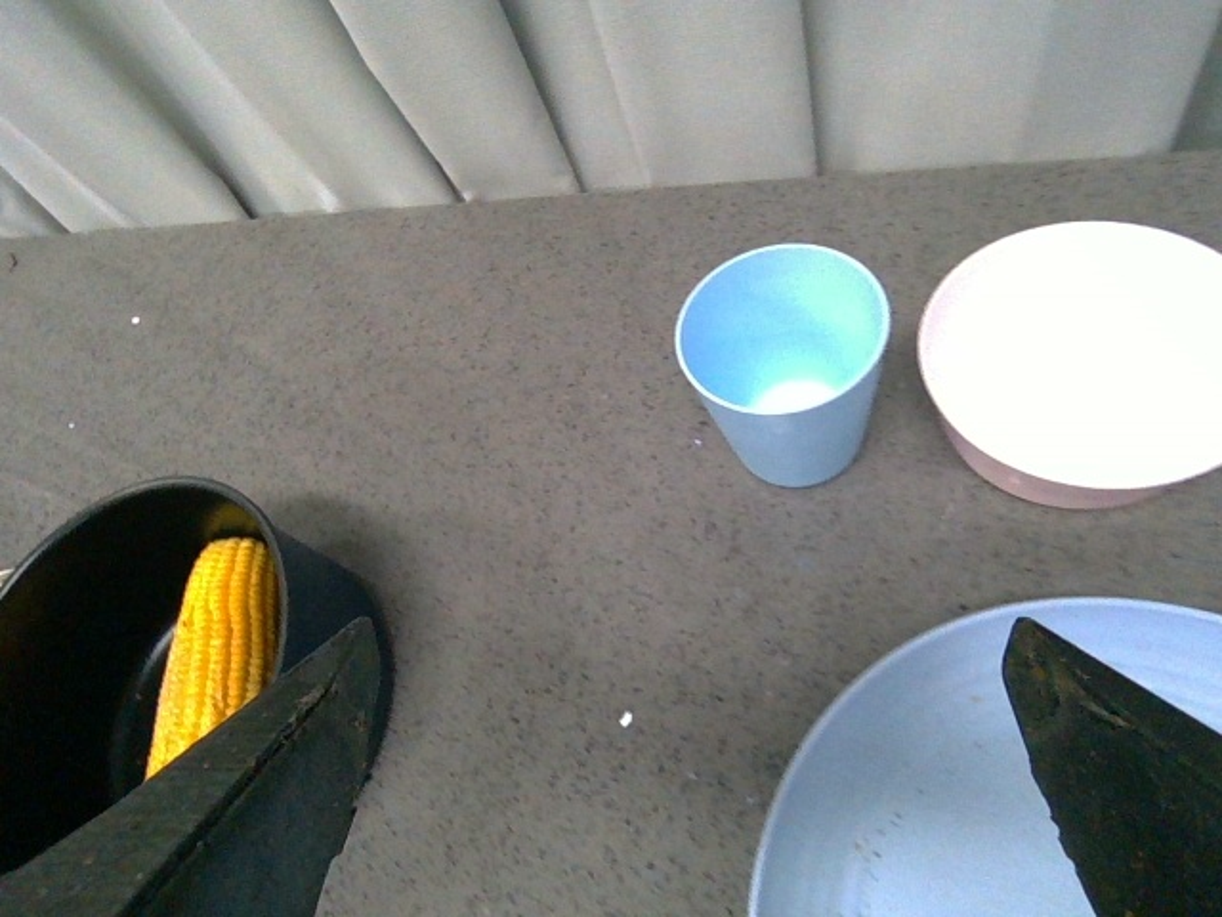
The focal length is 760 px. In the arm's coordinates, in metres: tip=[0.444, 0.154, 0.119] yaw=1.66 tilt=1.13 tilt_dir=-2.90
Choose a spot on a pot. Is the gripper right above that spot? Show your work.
Pot: at (79, 575)
Going straight down, the gripper lands at: (805, 837)
Gap right in the image ~ -0.316 m
Gap up in the image ~ 0.115 m
Image right, in the arm's axes = (cos(yaw), sin(yaw)) = (cos(1.66), sin(1.66)) = (-0.089, 0.996)
Image up, in the arm's axes = (-sin(yaw), cos(yaw)) = (-0.996, -0.089)
Move = gap right * image right + gap up * image up = -0.316 * (-0.089, 0.996) + 0.115 * (-0.996, -0.089) = (-0.086, -0.325) m
Goal = tip + move = (0.444, 0.154) + (-0.086, -0.325) = (0.358, -0.171) m
Distance to move = sqrt((-0.086)**2 + (-0.325)**2) = 0.336 m
Lined up (within 0.02 m)? 0.336 >= 0.02, so no
